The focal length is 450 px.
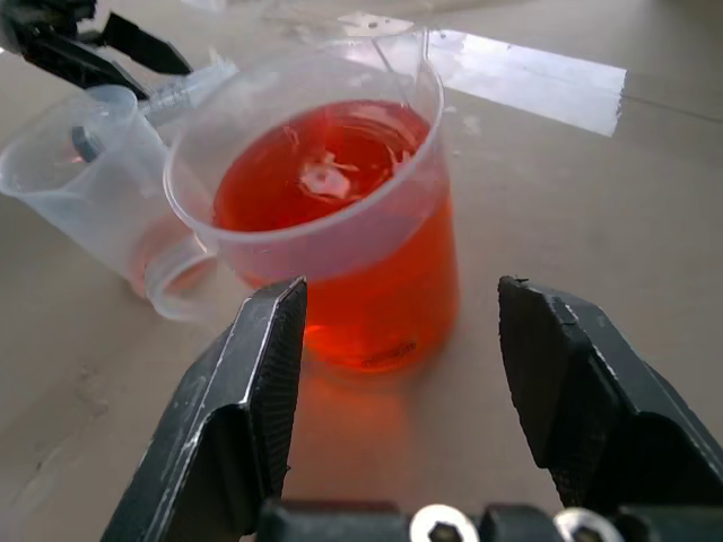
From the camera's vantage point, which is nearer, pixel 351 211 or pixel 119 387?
pixel 351 211

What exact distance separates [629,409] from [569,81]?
0.799ft

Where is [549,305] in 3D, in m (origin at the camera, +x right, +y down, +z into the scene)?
(0.034, 0.005, 0.077)

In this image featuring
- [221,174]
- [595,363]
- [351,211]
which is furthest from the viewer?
[221,174]

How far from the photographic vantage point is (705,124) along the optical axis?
0.704 feet

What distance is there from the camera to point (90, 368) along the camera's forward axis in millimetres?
210

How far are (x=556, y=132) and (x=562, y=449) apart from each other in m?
0.201

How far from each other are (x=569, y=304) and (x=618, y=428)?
2.2 cm

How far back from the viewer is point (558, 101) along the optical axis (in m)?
0.244

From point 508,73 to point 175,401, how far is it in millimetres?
273

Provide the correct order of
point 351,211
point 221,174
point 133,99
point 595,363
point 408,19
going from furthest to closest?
point 408,19 → point 133,99 → point 221,174 → point 351,211 → point 595,363

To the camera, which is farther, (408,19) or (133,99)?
(408,19)

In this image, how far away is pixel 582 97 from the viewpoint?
0.795 feet

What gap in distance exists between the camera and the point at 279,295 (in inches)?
3.25

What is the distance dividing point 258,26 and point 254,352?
391 millimetres

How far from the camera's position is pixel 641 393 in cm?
6.2

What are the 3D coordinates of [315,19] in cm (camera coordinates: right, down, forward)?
(-3.0, -21.1, 36.9)

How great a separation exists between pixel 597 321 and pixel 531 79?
0.758 feet

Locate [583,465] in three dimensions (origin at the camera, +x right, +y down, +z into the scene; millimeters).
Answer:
(35, 29, 69)

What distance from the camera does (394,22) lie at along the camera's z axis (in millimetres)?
337

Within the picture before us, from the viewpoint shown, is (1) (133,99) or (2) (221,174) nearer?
(2) (221,174)

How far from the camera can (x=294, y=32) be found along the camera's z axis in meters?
0.365

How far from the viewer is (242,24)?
390 millimetres
